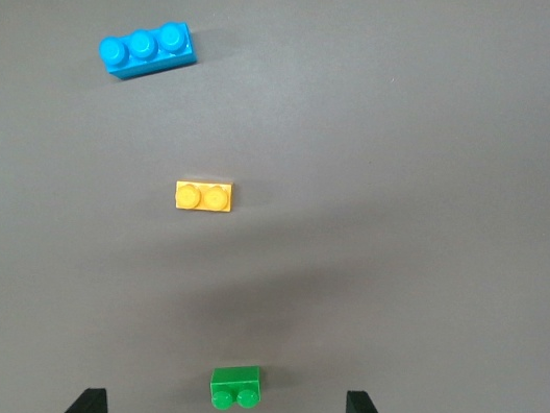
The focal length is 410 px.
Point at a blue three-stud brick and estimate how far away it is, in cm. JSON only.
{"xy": [148, 51], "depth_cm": 41.2}
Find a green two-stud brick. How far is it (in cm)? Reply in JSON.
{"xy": [233, 385], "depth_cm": 51.6}
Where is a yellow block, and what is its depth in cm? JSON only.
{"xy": [194, 195], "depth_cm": 45.6}
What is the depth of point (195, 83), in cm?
46.7
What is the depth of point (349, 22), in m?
0.452
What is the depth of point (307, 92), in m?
0.469
